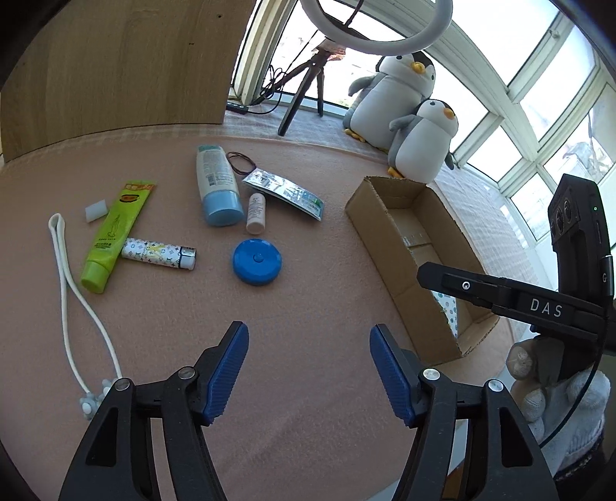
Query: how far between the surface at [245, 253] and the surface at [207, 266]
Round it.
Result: ~4 cm
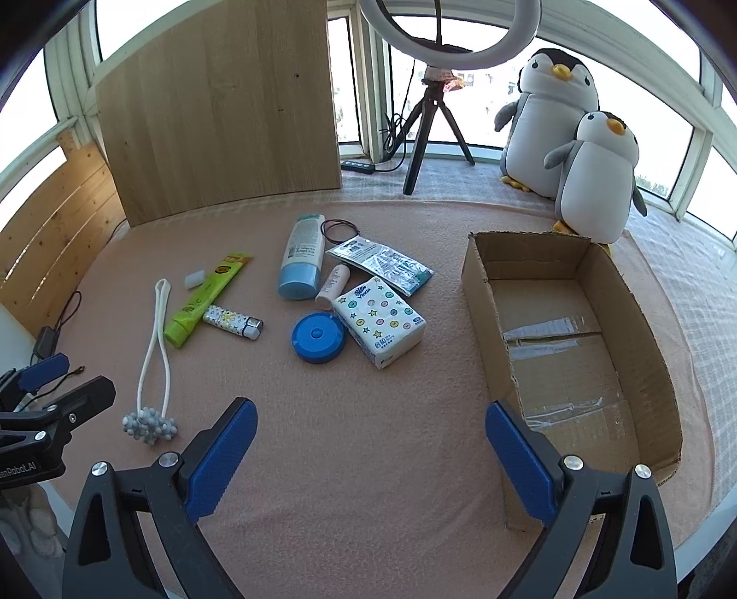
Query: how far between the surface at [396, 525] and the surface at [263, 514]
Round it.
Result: ~11 cm
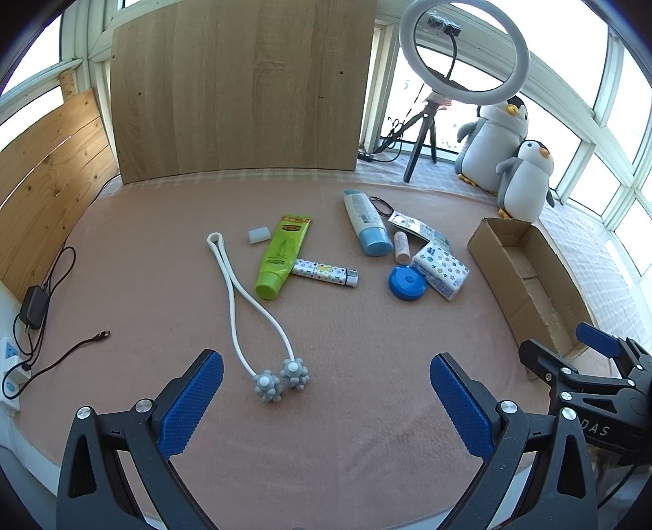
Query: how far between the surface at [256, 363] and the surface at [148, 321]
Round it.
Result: ~15 cm
